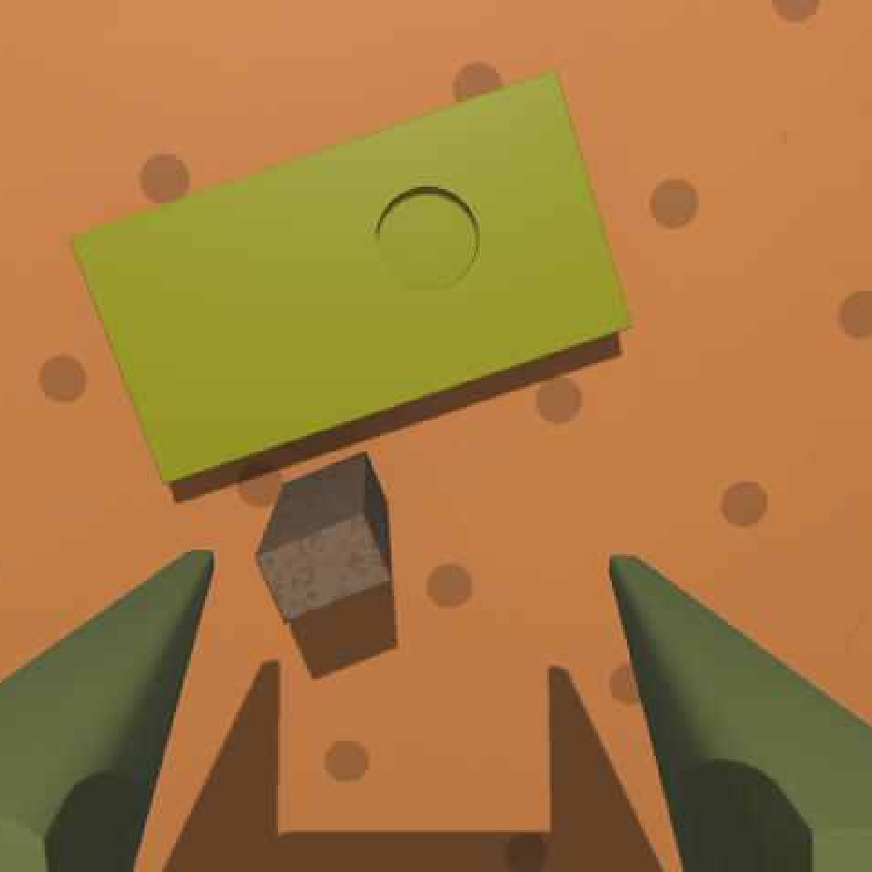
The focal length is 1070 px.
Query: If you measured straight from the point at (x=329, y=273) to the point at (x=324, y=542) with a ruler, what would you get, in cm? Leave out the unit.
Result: 7.2
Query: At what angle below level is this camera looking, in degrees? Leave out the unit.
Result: 80
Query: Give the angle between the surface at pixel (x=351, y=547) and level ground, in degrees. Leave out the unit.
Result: 0
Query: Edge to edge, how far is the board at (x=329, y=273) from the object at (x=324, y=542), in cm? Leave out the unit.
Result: 1.0
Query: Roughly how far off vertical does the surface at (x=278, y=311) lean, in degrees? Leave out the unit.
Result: 90
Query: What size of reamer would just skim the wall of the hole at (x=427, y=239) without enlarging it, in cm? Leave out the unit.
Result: 2.4
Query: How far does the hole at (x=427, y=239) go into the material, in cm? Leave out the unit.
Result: 0.4
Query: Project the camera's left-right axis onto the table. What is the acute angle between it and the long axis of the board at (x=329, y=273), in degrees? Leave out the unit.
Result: 18
